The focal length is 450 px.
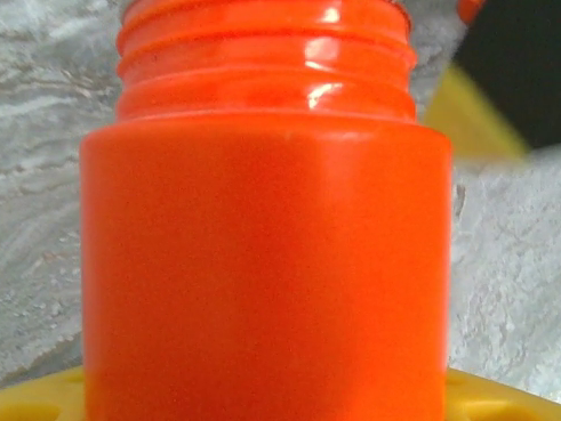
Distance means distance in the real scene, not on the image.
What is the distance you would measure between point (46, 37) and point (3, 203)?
0.149 metres

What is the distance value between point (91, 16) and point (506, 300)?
35.6 cm

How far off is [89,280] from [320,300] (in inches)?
1.24

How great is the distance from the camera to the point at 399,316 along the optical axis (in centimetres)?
5.6

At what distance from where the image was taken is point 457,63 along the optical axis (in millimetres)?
122

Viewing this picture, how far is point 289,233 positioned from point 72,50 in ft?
1.127

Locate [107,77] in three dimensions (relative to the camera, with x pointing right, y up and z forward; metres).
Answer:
(-0.125, 0.097, 0.318)

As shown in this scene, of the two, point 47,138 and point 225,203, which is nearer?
point 225,203

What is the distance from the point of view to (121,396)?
0.182 ft

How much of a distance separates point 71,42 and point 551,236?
1.168 feet

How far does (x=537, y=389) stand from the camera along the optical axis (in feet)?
0.751

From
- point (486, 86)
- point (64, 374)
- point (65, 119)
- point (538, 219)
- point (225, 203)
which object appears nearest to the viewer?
point (225, 203)

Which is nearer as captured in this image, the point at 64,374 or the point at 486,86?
the point at 64,374

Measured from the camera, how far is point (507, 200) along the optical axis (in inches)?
11.15

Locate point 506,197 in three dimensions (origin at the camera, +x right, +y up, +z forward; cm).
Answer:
(14.0, 0.8, 28.4)

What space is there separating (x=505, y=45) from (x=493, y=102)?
14 millimetres

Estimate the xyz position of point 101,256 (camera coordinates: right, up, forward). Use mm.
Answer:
(-23, -6, 57)

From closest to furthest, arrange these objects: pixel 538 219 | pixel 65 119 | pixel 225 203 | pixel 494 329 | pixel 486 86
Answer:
pixel 225 203
pixel 486 86
pixel 494 329
pixel 538 219
pixel 65 119

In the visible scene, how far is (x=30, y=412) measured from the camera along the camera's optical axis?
65 millimetres

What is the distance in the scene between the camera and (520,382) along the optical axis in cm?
23.0

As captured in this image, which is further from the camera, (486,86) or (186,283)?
(486,86)

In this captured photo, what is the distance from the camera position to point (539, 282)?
0.844 ft

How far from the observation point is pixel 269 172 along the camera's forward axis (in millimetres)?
50
